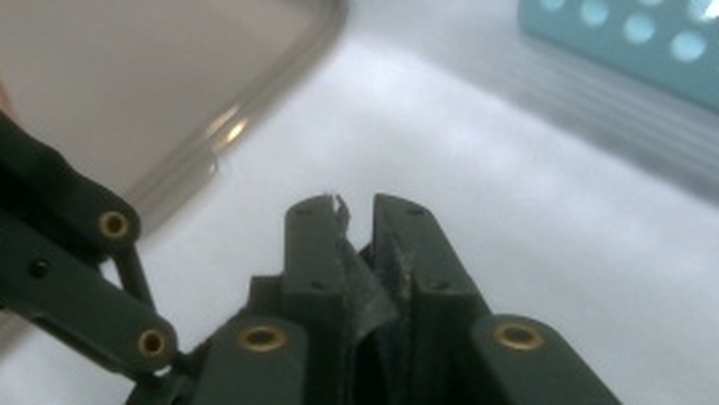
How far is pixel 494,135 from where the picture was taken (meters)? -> About 0.205m
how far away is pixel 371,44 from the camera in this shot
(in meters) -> About 0.234m
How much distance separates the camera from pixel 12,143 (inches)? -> About 3.7in
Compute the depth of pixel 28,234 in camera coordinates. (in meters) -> About 0.095m
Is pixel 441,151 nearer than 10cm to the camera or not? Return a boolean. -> False
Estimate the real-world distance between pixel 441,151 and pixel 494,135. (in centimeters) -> About 1.9cm
